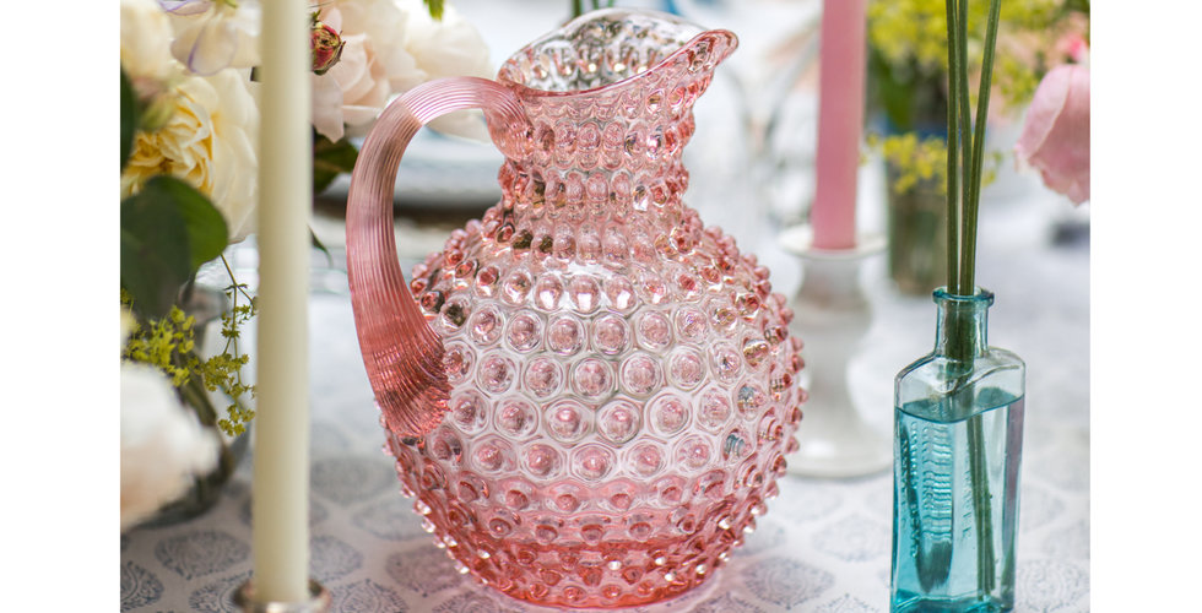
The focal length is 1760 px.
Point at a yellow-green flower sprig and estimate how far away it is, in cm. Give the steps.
Position in the image: (189, 367)
Edge pixels: (122, 294), (254, 412)
Span in the image = √((254 − 122)² + (412 − 294)²) = 177 px
Actual span ≈ 7.4 cm
Distance = focal length × actual span / span in the image = 1760 × 7.4 / 177 = 73.6 cm
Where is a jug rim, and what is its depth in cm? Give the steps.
Position in the image: (669, 59)
Edge pixels: (497, 71), (737, 37)
Span in the image = √((737 − 497)² + (71 − 37)²) = 242 px
Actual span ≈ 9.7 cm
Distance = focal length × actual span / span in the image = 1760 × 9.7 / 242 = 70.5 cm
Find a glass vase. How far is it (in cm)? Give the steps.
Position in the image: (916, 233)
Edge pixels: (894, 164), (920, 294)
Span in the image = √((920 − 894)² + (294 − 164)²) = 133 px
Actual span ≈ 8.8 cm
Distance = focal length × actual span / span in the image = 1760 × 8.8 / 133 = 116.5 cm
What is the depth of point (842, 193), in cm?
90.3
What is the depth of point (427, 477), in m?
0.713
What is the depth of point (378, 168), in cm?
68.6
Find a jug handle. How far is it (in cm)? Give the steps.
Position in the image: (375, 249)
Edge pixels: (385, 426), (437, 80)
Span in the image = √((437 − 385)² + (426 − 80)²) = 350 px
Actual span ≈ 13.7 cm
Distance = focal length × actual span / span in the image = 1760 × 13.7 / 350 = 68.9 cm
